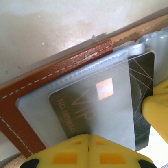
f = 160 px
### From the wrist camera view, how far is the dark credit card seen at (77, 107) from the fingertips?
About 1.2 inches

